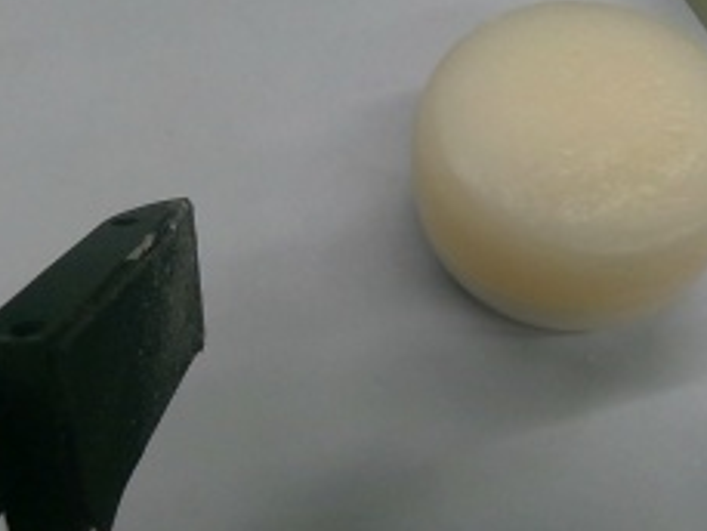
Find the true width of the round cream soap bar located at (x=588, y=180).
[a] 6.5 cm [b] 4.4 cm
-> [a]
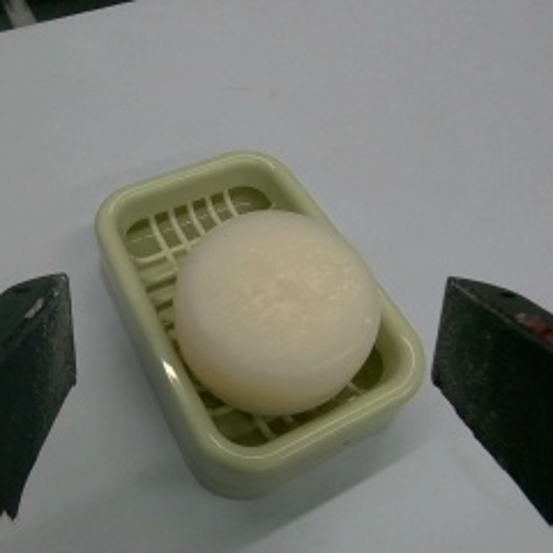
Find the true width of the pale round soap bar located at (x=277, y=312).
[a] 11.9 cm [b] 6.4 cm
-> [b]
